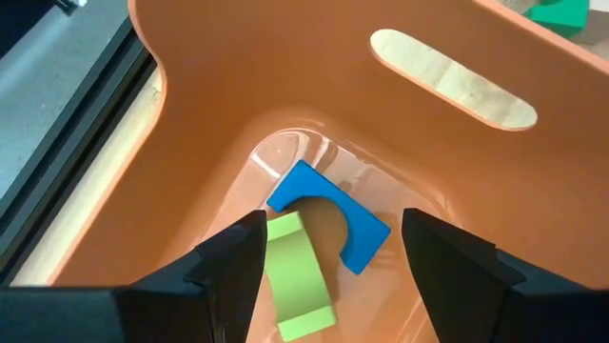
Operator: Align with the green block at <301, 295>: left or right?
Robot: Left.
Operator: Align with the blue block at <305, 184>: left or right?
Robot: Left.
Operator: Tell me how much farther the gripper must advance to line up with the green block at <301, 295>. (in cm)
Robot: Roughly 3.4 cm.
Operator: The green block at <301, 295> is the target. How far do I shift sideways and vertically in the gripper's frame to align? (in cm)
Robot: Left 1.3 cm, then down 6.0 cm.
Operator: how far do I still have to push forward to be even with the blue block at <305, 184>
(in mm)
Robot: Roughly 51 mm.
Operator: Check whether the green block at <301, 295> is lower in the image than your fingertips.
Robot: Yes.
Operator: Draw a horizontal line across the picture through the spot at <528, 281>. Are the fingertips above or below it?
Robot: Above.
